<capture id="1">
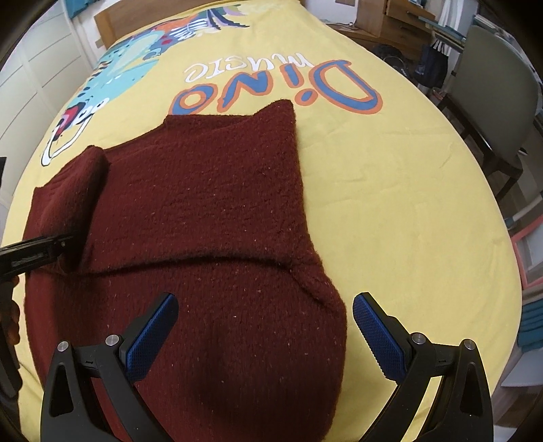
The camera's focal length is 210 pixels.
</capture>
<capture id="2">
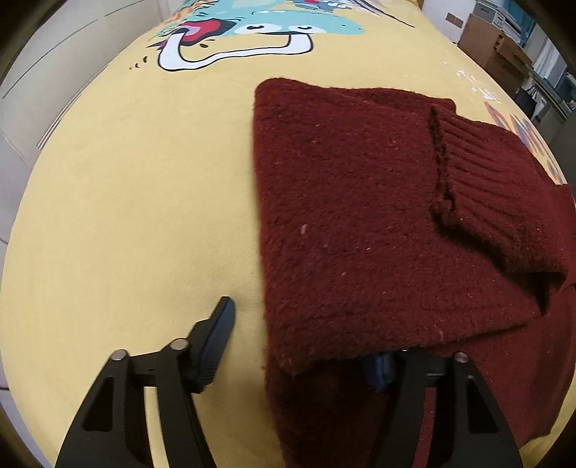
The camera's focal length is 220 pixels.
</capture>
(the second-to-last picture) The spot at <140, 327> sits 0.072 metres from the camera.
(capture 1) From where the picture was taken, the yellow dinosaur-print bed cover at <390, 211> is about 0.183 metres away.
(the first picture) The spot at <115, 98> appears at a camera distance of 0.346 metres.
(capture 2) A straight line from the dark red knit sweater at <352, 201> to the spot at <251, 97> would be 0.143 metres long.
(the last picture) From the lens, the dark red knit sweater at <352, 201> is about 0.103 metres away.
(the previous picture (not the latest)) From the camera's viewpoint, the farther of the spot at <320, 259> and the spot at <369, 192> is the spot at <369, 192>.
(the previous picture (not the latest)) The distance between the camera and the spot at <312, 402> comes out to 0.124 metres.
